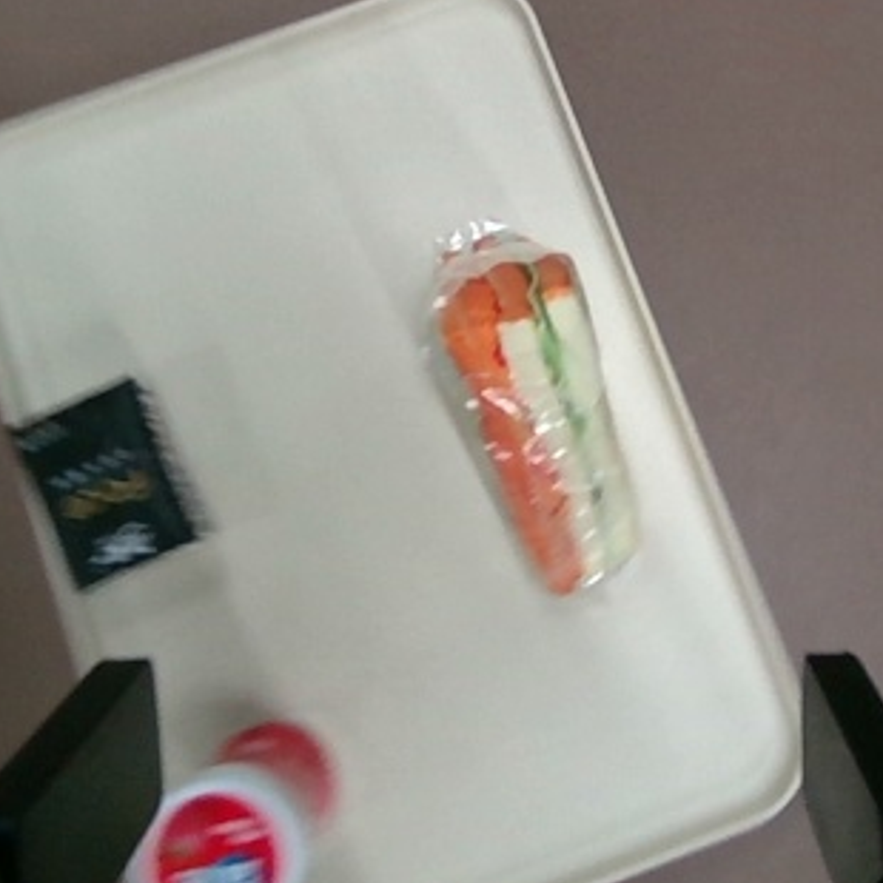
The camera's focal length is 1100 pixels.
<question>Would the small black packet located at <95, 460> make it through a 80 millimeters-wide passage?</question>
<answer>Yes</answer>
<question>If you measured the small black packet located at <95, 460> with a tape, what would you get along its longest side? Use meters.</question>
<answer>0.068 meters</answer>
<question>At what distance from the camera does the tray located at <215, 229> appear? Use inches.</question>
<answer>18.7 inches</answer>
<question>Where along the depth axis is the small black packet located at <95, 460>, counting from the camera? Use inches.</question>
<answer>17.0 inches</answer>
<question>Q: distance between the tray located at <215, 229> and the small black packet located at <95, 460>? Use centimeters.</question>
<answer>10.8 centimeters</answer>
